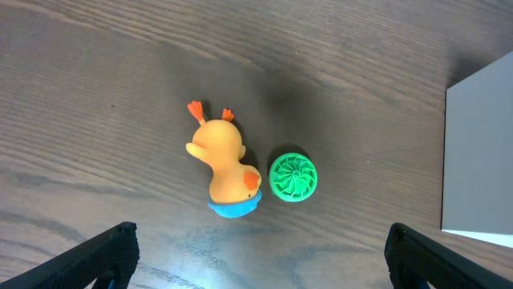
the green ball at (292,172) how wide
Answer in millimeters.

About 50 mm.

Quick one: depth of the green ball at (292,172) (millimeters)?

About 270 mm.

